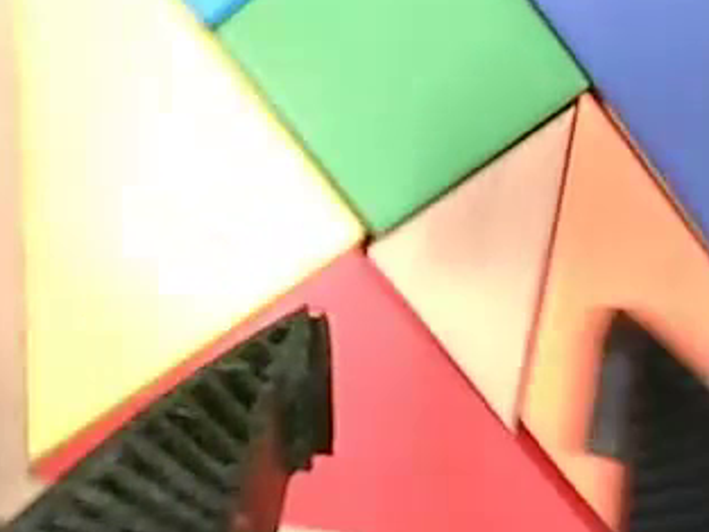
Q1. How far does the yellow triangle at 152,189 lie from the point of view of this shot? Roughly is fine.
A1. Approx. 15 cm

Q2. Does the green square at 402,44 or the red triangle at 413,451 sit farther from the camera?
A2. The red triangle

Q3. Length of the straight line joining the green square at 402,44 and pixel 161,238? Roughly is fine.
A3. Approx. 5 cm

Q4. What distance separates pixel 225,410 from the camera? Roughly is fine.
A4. Approx. 11 cm

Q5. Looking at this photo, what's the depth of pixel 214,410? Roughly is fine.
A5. Approx. 11 cm

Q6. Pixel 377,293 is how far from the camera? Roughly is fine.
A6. Approx. 15 cm

